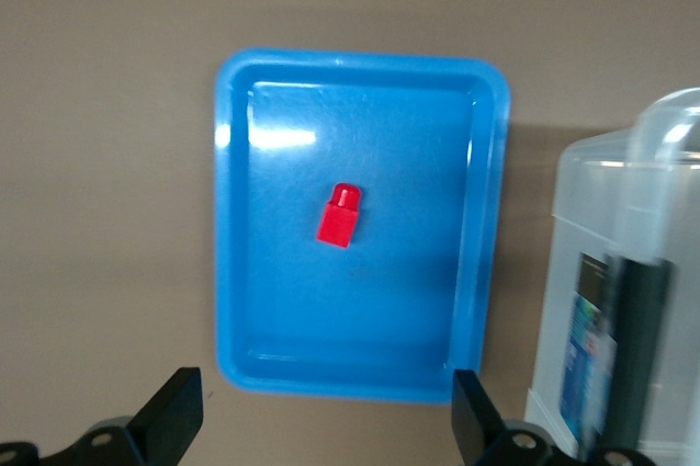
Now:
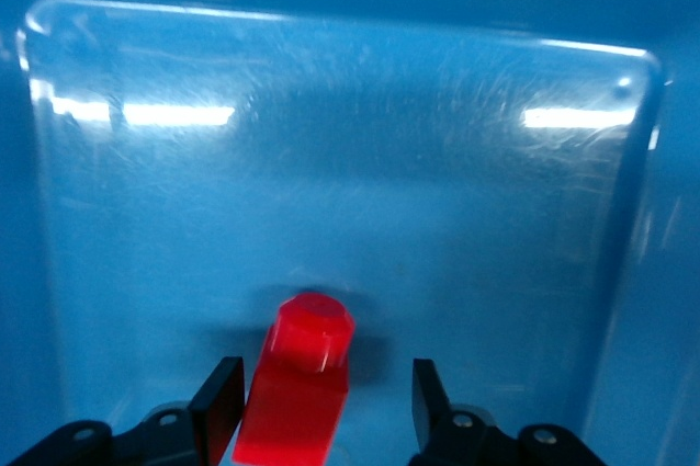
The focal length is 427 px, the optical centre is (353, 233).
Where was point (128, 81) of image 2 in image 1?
[283, 107]
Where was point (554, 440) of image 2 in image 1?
on the gripper
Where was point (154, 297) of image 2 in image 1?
[285, 186]
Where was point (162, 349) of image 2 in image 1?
[287, 208]
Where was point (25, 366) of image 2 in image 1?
[240, 209]
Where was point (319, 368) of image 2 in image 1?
[347, 203]
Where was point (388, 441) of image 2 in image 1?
[375, 252]
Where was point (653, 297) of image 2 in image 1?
[476, 185]
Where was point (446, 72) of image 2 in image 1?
[392, 102]
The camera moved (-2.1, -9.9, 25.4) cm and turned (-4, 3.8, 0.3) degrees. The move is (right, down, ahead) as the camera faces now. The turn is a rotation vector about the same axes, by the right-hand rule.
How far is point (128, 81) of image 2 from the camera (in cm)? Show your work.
Same point in image 1: (283, 107)
Lens distortion: small
Without the rotation = (283, 107) rotated by (4, -3.8, -0.3) degrees = (251, 72)
Parallax in x = 251 - 128 = 123 px
Pixels from centre = 251 - 353 = -102 px
Depth = (focal length · move right - pixels from centre · move ahead) / parallax = (427 · (-2.1) - (-102) · 25.4) / 123 = (-896.7 - (-2590.8)) / 123 = 1694.1 / 123 = 13.8 cm
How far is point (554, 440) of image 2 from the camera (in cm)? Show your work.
Same point in image 1: it moves with the camera, so can't triangulate
Depth by eye ≈ 10.2 cm
